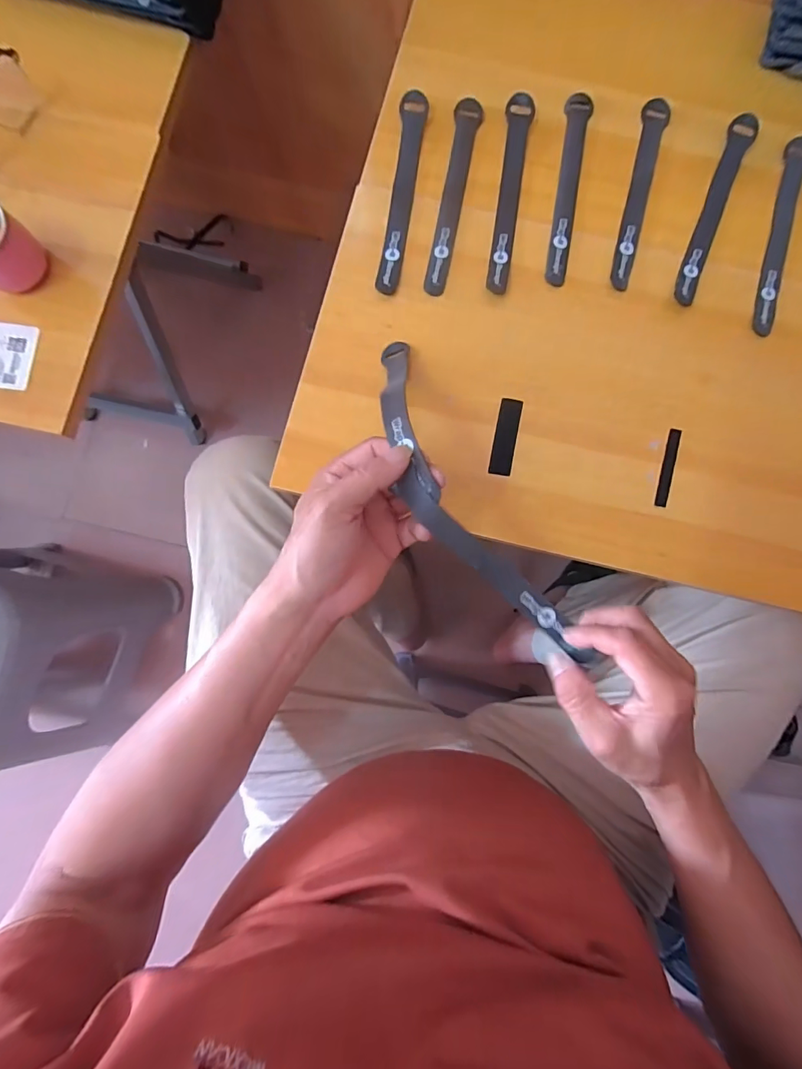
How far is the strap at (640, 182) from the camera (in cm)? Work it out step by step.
Opposite edges: (659, 97), (612, 287)
Actual size ≈ 18.3 cm
Size in pixels = sqrt((659 - 612)^2 + (287 - 97)^2) = 196 px
Focal length ≈ 450 px
Distance from the camera = focal length * actual size / size in pixels = 450 * 18.3 / 196 = 42.0 cm
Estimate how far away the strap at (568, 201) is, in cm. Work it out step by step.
Opposite edges: (581, 93), (550, 285)
Actual size ≈ 18.1 cm
Size in pixels = sqrt((581 - 550)^2 + (285 - 93)^2) = 194 px
Distance from the camera = focal length * actual size / size in pixels = 450 * 18.1 / 194 = 42.0 cm
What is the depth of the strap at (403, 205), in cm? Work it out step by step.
Opposite edges: (417, 90), (382, 294)
Actual size ≈ 19.1 cm
Size in pixels = sqrt((417 - 382)^2 + (294 - 90)^2) = 207 px
Distance from the camera = focal length * actual size / size in pixels = 450 * 19.1 / 207 = 41.5 cm
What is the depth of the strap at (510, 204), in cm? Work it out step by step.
Opposite edges: (522, 92), (500, 295)
Actual size ≈ 18.9 cm
Size in pixels = sqrt((522 - 500)^2 + (295 - 92)^2) = 204 px
Distance from the camera = focal length * actual size / size in pixels = 450 * 18.9 / 204 = 41.7 cm
